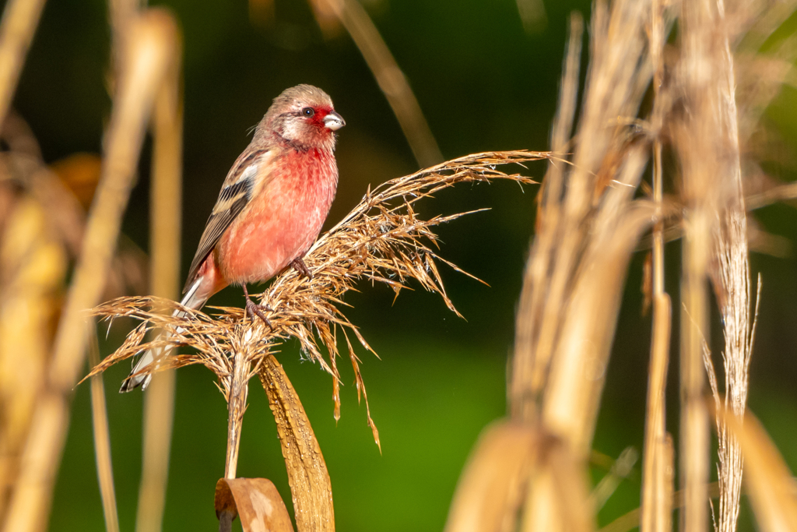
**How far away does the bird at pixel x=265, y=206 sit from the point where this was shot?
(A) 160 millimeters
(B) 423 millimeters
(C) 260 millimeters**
(B) 423 millimeters

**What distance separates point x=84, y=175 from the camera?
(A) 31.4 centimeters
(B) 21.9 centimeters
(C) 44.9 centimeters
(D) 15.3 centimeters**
(A) 31.4 centimeters

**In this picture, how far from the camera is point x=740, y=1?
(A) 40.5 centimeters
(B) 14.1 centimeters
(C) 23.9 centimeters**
(C) 23.9 centimeters

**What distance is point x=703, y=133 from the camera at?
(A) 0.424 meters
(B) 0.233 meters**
(B) 0.233 meters

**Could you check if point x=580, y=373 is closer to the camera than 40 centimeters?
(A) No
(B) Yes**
(B) Yes

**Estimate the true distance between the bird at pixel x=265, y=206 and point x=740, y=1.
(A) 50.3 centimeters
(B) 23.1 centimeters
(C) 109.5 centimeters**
(B) 23.1 centimeters

